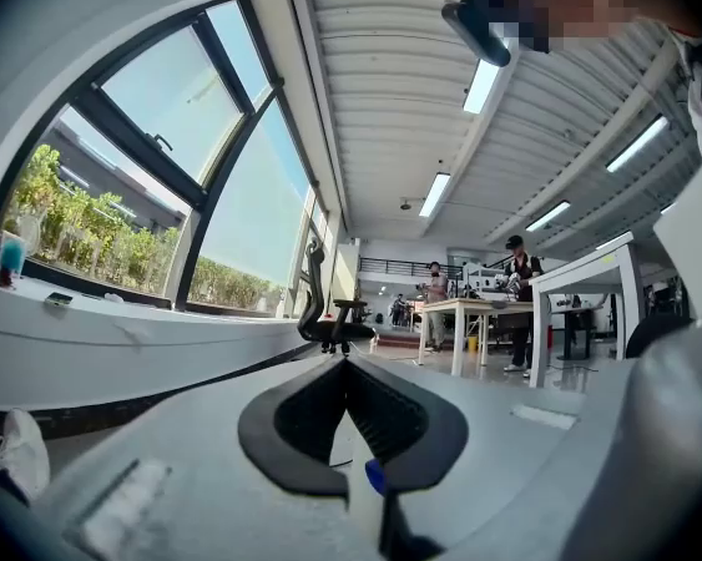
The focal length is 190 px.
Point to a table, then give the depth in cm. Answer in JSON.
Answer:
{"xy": [476, 309], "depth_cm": 153.1}

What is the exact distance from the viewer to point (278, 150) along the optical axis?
65.50 inches

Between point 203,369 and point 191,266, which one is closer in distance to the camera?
point 203,369

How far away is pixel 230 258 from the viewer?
1.269 meters

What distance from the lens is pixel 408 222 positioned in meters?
4.255

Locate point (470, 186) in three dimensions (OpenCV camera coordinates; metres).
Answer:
(2.078, -1.576, 2.728)

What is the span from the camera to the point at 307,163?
2.367 metres

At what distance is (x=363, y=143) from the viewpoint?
2.248 metres

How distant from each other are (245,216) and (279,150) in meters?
0.949

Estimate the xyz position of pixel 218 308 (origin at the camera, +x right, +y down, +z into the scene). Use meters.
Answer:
(-0.898, 0.207, 1.132)

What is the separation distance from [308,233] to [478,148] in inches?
107.31

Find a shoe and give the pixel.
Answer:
(16, 450)

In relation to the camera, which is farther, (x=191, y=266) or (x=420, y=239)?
(x=420, y=239)

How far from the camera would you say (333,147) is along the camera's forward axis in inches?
85.79

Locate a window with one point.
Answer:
(177, 173)

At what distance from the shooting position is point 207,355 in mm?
730

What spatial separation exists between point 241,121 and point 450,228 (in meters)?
4.586

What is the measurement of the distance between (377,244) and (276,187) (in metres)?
3.430

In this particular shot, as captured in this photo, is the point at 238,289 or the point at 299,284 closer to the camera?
the point at 238,289

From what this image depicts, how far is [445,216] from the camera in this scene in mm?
3750

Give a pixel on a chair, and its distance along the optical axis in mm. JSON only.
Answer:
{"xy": [332, 330], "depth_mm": 1248}
